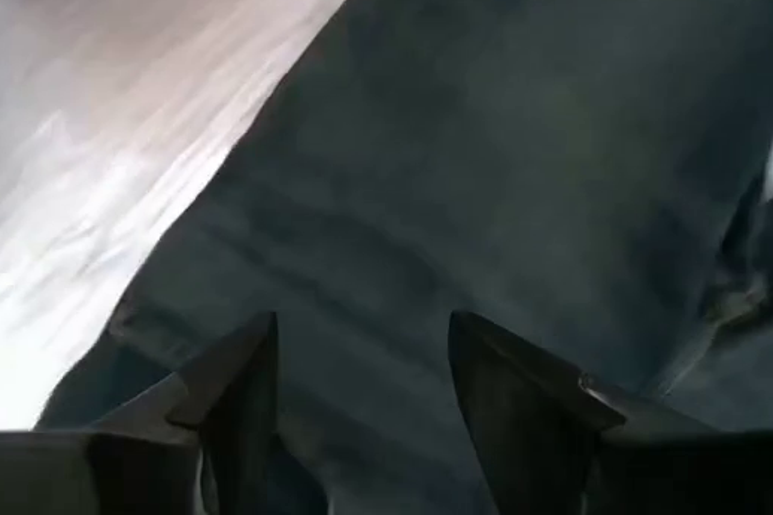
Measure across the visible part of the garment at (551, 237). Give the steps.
Physical span ≈ 26.6 cm
Opposite edges: (305, 54), (702, 350)
Span in pixels = √((702 − 305)² + (350 − 54)²) = 495 px
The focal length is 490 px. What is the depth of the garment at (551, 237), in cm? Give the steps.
Distance from the camera = focal length × physical span ÷ span in pixels = 490 × 26.6 ÷ 495 = 26.3 cm
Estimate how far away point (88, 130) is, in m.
0.224
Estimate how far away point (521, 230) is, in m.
0.248
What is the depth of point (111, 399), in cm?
21.1
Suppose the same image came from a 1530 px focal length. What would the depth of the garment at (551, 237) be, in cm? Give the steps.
Distance from the camera = focal length × physical span ÷ span in pixels = 1530 × 26.6 ÷ 495 = 82.2 cm
